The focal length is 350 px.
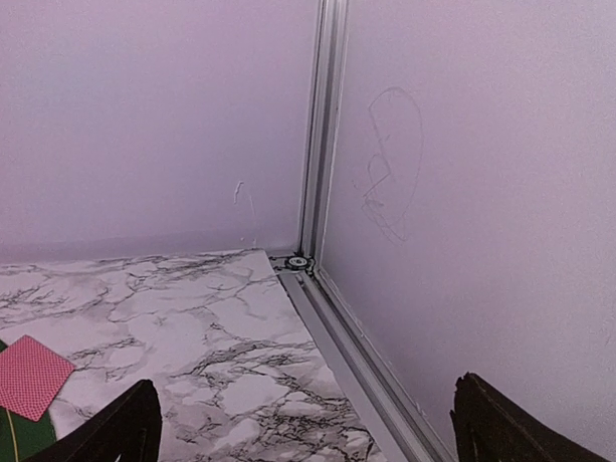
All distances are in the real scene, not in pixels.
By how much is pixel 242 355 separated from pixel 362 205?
213 mm

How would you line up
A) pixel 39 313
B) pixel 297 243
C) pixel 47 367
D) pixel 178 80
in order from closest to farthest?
pixel 47 367, pixel 39 313, pixel 178 80, pixel 297 243

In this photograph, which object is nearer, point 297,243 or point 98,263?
point 98,263

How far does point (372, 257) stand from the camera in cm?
38.0

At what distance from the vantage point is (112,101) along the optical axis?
367 mm

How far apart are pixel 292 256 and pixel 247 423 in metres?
0.303

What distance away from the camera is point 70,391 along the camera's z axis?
22.6cm

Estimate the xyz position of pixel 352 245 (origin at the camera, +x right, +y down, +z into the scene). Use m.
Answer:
(0.055, 0.018, 0.426)

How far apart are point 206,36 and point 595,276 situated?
1.489 ft

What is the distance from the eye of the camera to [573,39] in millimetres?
137

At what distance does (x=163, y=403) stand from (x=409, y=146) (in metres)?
0.310

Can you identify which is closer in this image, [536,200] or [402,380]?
[536,200]

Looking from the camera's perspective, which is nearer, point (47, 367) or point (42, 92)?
point (47, 367)

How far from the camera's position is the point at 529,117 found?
0.593 feet

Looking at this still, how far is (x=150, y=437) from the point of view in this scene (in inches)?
3.27

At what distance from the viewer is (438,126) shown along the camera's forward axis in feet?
0.868

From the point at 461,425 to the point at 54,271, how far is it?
492 millimetres

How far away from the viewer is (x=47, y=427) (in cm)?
18.7

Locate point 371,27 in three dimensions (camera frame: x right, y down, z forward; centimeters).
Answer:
(7.2, -22.9, 34.1)

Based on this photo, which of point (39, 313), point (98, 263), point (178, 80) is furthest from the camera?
point (98, 263)

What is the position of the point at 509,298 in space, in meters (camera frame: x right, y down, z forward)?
(0.138, 0.046, 0.206)

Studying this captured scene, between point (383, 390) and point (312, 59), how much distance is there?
414mm

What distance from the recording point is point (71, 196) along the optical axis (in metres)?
0.395
